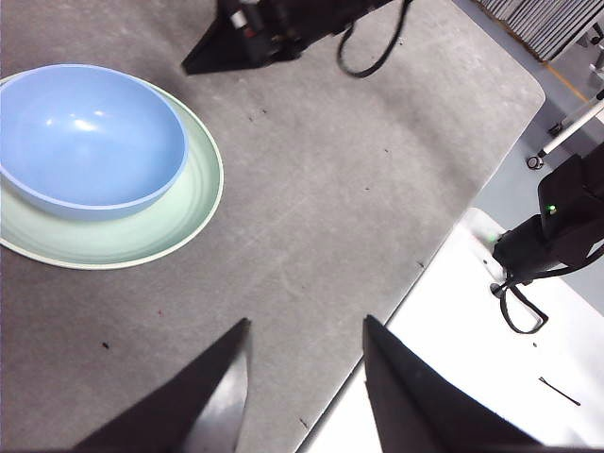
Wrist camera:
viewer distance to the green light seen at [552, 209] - 44.1cm
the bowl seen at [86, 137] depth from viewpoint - 37.1cm
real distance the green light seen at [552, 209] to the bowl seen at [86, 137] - 45.0cm
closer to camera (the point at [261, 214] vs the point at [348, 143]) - The point at [261, 214]
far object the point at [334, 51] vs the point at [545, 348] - The point at [334, 51]
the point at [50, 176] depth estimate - 33.6cm
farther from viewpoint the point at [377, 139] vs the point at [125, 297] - The point at [377, 139]
